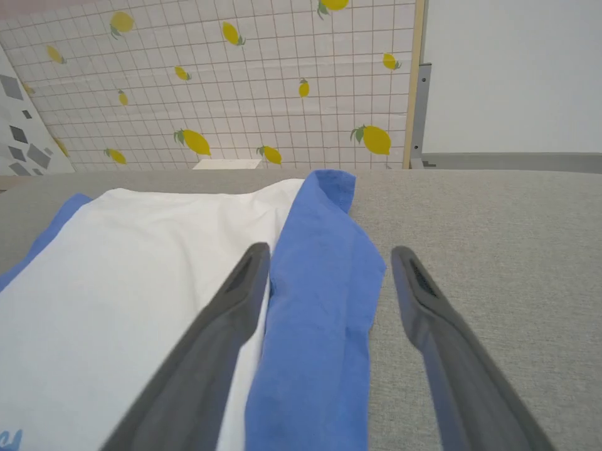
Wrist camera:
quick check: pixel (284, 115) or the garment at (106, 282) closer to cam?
Looks like the garment at (106, 282).
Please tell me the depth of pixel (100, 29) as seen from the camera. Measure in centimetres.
The depth is 87.5 centimetres.
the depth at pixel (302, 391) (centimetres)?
That's 18.0 centimetres.
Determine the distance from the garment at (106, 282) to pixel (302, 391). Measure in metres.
I'd say 0.227 metres.
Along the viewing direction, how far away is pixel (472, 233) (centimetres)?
Estimated at 30.1 centimetres.
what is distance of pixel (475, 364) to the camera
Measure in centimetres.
The depth is 6.3 centimetres.
